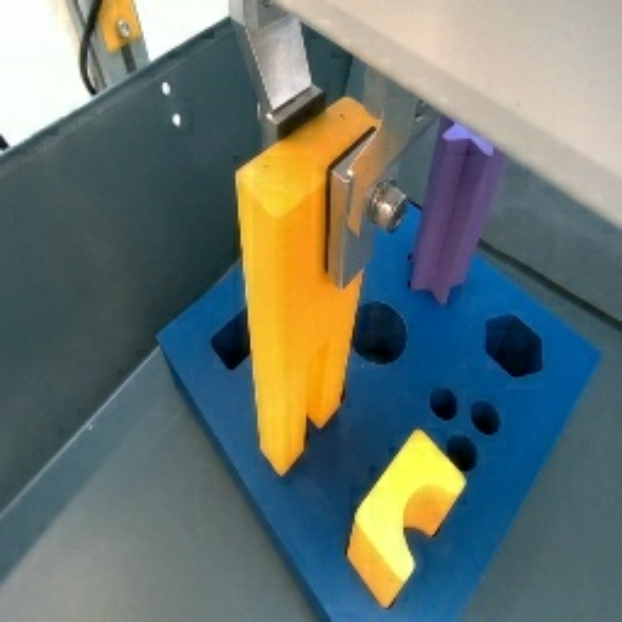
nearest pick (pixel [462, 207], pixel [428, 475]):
Pixel [428, 475]
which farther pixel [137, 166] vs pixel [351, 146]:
Pixel [137, 166]
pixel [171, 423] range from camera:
29.9 centimetres
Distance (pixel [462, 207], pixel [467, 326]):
7.3 centimetres
